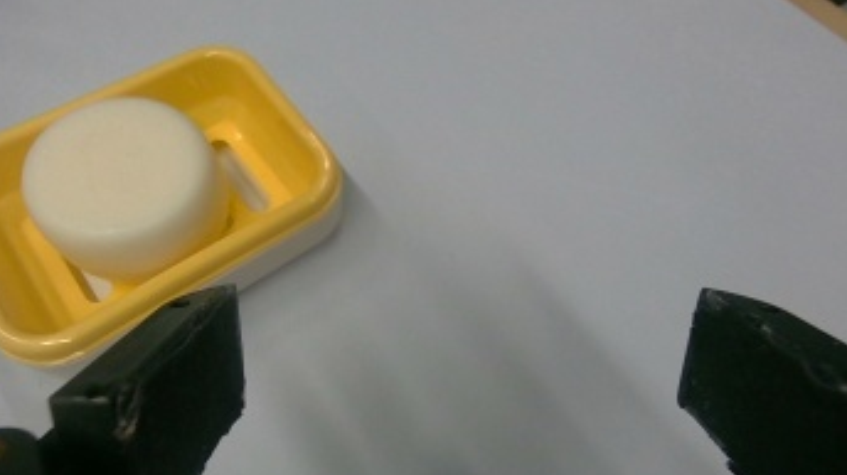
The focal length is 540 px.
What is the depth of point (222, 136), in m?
0.233
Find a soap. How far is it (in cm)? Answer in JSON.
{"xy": [124, 193], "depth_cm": 17.6}
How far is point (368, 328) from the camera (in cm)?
21.6
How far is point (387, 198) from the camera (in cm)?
24.2
